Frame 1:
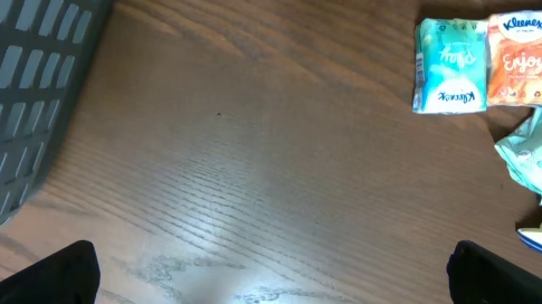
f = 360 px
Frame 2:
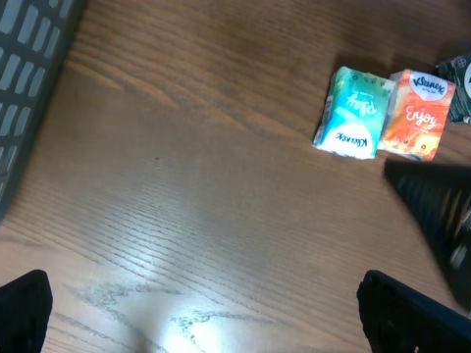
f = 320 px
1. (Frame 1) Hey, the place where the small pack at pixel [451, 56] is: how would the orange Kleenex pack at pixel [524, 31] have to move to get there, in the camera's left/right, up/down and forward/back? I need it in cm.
left by 5.5 cm / down by 1.9 cm / forward by 0.4 cm
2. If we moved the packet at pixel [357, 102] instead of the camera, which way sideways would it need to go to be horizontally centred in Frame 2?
left
